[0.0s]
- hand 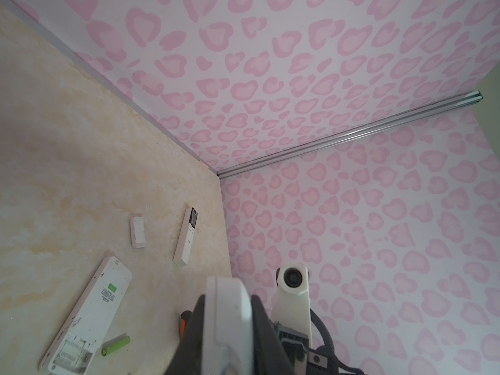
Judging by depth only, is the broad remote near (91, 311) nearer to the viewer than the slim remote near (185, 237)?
yes

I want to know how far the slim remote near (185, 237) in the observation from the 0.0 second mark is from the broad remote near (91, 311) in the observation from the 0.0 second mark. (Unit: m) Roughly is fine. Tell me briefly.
It's about 0.26 m.

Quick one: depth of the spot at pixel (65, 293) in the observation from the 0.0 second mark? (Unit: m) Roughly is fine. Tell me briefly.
I'd say 0.25 m.

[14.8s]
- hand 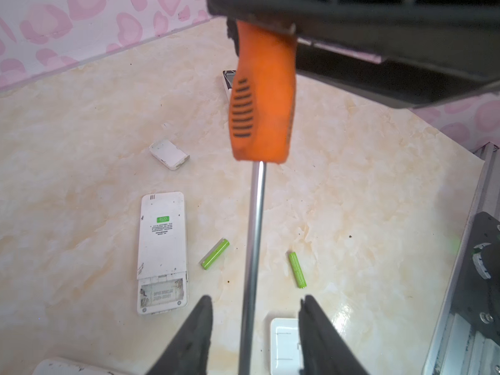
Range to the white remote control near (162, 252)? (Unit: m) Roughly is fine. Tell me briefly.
0.26 m, roughly.

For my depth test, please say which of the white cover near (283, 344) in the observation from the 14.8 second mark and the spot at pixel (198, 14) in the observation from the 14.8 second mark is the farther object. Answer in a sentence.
The spot at pixel (198, 14) in the observation from the 14.8 second mark sits farther back.

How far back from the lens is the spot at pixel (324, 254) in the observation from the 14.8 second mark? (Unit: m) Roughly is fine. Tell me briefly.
Roughly 0.30 m from the viewpoint.

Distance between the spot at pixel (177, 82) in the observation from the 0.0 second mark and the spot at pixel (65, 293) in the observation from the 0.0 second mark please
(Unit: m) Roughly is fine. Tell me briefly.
Estimated: 0.43 m.

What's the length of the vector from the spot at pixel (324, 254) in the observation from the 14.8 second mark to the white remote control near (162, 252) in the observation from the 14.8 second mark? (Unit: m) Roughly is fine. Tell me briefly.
Roughly 0.22 m in a straight line.

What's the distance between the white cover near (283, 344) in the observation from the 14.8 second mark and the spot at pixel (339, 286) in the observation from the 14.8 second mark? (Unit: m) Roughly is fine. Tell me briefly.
About 0.10 m, straight-line.

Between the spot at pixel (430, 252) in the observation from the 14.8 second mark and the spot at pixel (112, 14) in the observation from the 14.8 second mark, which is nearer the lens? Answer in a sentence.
The spot at pixel (430, 252) in the observation from the 14.8 second mark is nearer the lens.

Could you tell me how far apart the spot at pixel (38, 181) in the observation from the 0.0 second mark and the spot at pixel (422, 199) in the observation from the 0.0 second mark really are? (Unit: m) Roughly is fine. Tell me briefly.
Looks like 1.02 m.

